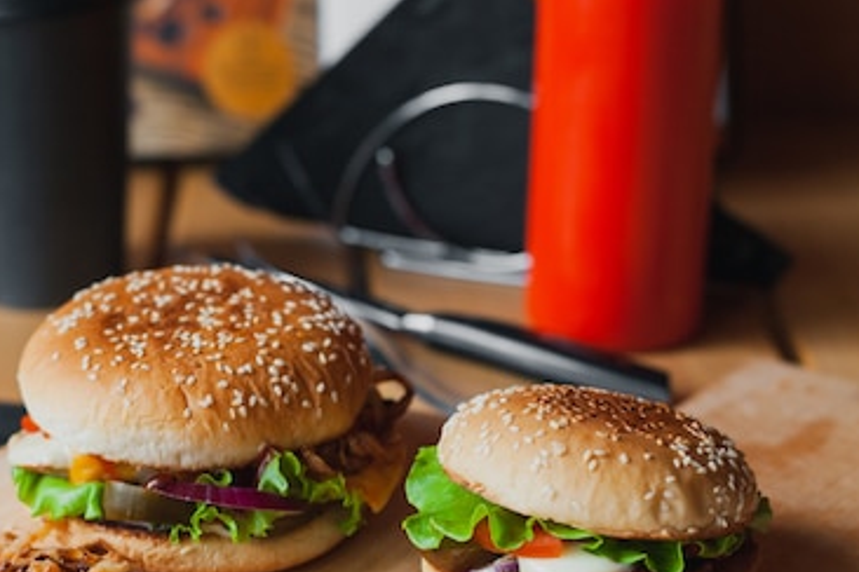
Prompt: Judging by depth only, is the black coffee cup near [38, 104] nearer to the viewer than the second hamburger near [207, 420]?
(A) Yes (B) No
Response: B

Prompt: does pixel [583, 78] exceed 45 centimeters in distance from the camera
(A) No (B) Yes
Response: B

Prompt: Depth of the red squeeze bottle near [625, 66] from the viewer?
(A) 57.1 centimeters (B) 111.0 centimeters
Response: B

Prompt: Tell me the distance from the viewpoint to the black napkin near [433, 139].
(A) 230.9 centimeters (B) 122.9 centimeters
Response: B

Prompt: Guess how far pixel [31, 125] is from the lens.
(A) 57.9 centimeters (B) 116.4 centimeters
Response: B

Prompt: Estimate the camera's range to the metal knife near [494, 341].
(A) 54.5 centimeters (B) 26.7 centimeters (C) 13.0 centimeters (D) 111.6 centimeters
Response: D

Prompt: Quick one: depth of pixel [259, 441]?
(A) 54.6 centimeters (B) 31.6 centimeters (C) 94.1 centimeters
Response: C

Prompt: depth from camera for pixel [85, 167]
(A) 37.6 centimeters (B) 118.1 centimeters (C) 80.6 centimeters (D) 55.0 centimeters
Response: B

